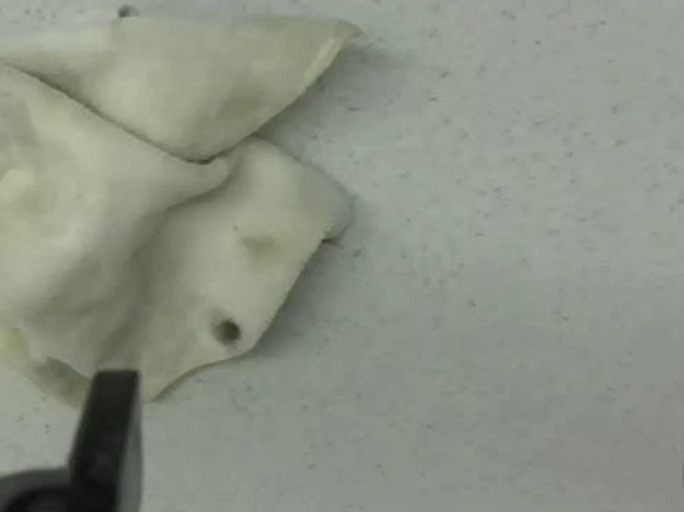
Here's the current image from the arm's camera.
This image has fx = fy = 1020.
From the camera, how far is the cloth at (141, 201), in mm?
365 mm.
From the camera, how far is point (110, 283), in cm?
39.3 cm.
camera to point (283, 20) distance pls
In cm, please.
35.6 cm.
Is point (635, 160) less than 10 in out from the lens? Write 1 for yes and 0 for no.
0
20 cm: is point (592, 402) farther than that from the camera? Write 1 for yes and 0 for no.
1
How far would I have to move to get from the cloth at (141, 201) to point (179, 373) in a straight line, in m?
0.094 m.
